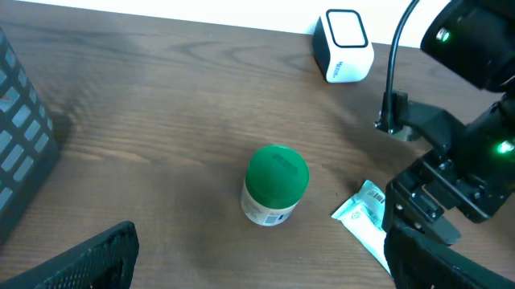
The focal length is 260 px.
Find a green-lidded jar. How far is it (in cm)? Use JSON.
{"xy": [276, 181], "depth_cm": 26.6}
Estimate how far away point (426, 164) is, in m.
0.23
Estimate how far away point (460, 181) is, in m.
0.22
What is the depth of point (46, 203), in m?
0.30
